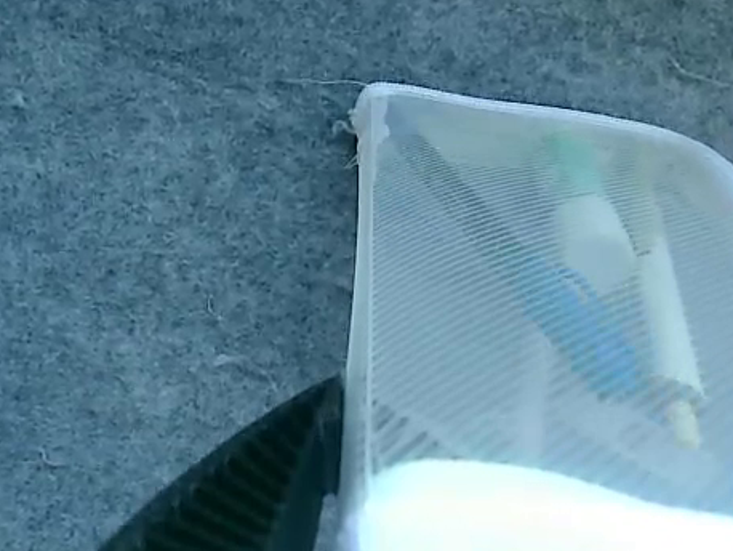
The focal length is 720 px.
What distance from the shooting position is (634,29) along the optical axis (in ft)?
0.88

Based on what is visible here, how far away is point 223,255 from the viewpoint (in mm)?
275

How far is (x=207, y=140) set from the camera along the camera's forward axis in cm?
27.3

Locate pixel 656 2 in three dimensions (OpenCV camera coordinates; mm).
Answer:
(106, -100, 269)

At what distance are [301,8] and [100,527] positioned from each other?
0.21 metres

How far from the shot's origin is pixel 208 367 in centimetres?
27.8

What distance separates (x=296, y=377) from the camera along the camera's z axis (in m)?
0.28

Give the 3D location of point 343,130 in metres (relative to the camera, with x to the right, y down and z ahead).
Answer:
(-0.009, -0.054, 0.272)

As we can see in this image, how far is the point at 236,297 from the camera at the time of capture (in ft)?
0.91

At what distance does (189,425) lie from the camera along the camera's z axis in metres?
0.28

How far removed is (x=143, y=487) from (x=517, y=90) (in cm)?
20.8

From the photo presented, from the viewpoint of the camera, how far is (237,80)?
0.889 ft

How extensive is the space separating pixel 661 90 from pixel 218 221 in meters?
0.17

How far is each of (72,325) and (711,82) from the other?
256 millimetres
